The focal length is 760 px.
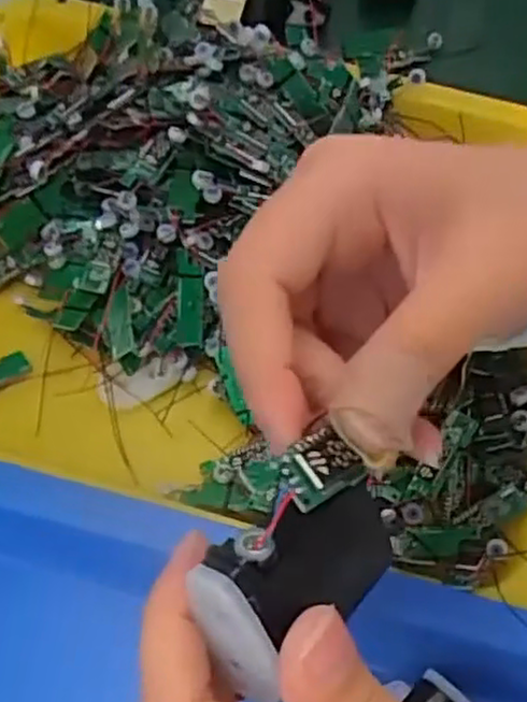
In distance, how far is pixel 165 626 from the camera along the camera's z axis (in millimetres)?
146

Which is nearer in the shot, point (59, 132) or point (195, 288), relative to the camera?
point (195, 288)

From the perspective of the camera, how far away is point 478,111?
39.3 cm

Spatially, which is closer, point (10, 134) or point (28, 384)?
point (28, 384)

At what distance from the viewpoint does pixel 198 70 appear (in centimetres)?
36.4

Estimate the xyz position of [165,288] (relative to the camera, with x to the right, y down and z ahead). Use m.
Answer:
(-0.044, -0.026, 0.359)

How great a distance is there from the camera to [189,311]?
336 mm

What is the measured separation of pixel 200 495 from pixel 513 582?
126 mm

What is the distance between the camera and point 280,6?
46.2 centimetres

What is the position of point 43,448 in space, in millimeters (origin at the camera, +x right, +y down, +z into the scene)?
(-90, 42, 317)

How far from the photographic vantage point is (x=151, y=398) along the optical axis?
1.088 feet

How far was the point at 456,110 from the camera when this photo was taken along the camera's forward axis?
0.392 metres

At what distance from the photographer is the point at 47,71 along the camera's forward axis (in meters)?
0.404

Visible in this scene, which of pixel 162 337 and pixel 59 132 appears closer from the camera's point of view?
pixel 162 337

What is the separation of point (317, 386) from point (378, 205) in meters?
0.042

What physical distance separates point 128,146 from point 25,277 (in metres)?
0.076

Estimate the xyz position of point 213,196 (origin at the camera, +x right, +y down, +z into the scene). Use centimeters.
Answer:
(-2.1, -6.5, 34.1)

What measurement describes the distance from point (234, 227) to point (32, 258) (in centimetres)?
9.4

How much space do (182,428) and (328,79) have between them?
18.2cm

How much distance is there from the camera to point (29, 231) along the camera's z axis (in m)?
0.359

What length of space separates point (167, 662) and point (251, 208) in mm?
236
